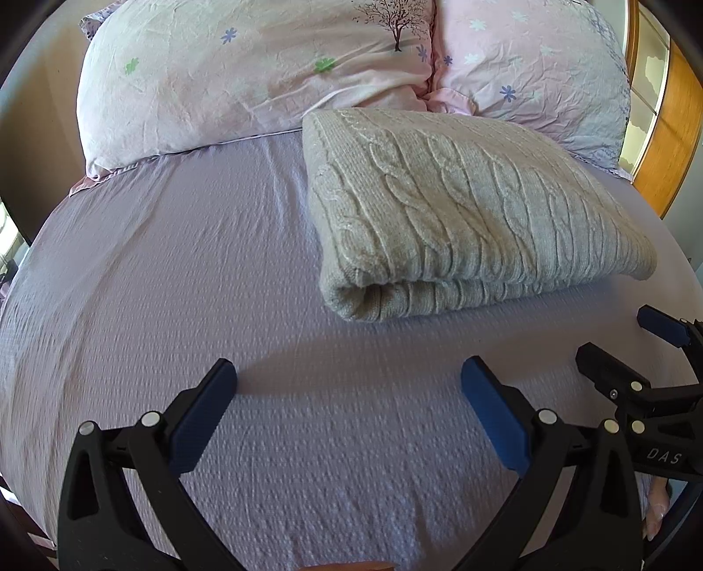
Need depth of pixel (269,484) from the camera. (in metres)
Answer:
Around 0.083 m.
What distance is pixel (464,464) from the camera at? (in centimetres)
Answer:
The camera is 8.8 cm from pixel (464,464).
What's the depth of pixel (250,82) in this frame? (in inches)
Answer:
Approximately 8.2 in.
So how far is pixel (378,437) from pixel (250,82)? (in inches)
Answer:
Straight line: 12.5 in.
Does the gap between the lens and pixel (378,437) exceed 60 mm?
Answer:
Yes.
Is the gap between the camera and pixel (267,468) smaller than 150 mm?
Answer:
Yes.
